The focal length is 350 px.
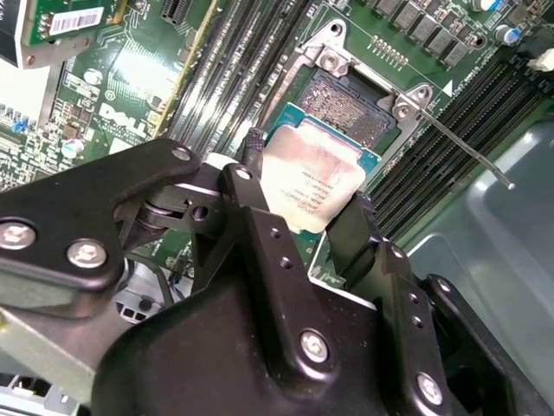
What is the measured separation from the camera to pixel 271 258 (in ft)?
0.252

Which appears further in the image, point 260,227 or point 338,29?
point 338,29

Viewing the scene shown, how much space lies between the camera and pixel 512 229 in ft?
0.562

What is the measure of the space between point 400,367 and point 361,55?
0.145m

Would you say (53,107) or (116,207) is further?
(53,107)

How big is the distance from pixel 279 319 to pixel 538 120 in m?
0.196

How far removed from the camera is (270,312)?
65 millimetres

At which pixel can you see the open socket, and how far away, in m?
(351, 107), 0.179 m

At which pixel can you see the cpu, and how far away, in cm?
(313,178), 14.2 cm

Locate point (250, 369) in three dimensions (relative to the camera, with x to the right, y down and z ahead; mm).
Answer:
(-4, 28, 60)

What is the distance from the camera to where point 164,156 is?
0.326 feet

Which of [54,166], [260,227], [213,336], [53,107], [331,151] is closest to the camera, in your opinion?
[213,336]

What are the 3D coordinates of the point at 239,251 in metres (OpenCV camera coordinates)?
(-0.009, 0.011, 0.087)

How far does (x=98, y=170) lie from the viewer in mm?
81

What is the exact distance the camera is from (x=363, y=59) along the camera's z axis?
168 mm

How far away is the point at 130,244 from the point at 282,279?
0.162 feet

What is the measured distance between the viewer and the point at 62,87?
0.585ft

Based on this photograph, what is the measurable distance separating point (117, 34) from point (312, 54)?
9.4cm

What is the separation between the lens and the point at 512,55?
0.156 m
